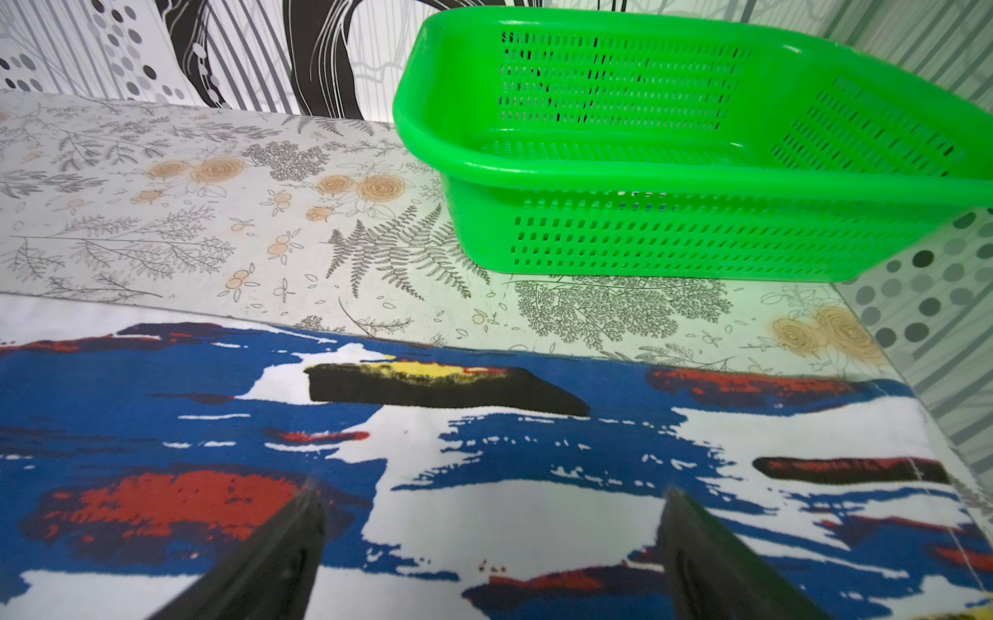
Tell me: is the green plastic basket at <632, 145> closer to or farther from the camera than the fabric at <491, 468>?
farther
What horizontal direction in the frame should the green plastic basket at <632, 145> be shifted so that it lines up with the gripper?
left
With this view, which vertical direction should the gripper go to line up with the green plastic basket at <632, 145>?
up
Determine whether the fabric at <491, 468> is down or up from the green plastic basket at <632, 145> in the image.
down
